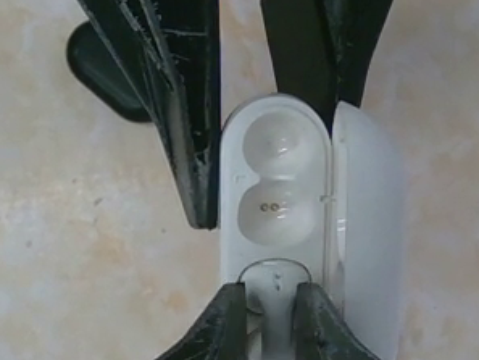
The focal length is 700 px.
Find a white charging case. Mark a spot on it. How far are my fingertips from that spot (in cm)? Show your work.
Where the fingertips would meet: pixel (272, 298), depth ≈ 14.9 cm
White charging case: pixel (312, 188), depth ≈ 15.0 cm
Ahead = object depth − fingertip depth = 15.0 − 14.9 = 0.1 cm
Right of the fingertips ≈ 0.8 cm
Down from the fingertips ≈ -2.3 cm
Straight-line distance = √(ahead² + right² + down²) = √(0.1² + 0.8² + (-2.3)²) = 2.4 cm
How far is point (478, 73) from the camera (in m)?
0.41
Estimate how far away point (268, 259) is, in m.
0.15
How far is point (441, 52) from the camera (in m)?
0.41
